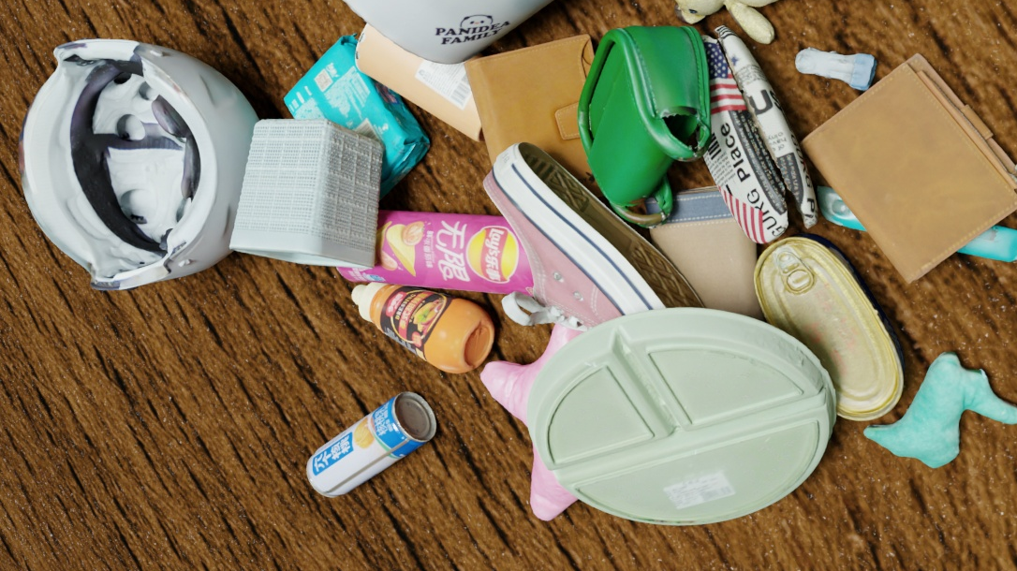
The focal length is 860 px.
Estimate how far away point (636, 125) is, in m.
0.596
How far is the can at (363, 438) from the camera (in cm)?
83.7
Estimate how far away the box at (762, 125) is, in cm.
62.7
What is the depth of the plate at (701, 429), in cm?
63.5
